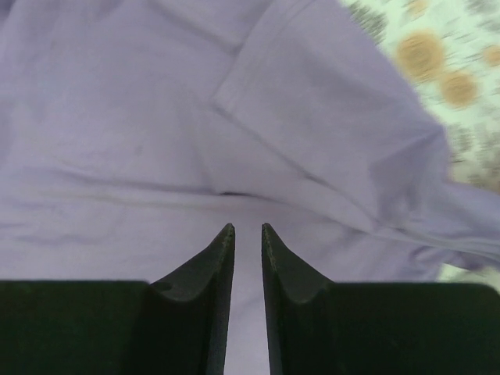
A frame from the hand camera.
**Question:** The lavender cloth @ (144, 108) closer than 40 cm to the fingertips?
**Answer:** Yes

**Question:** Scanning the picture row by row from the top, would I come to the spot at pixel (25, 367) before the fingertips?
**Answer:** No

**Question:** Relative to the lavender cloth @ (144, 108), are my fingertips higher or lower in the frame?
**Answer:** Lower

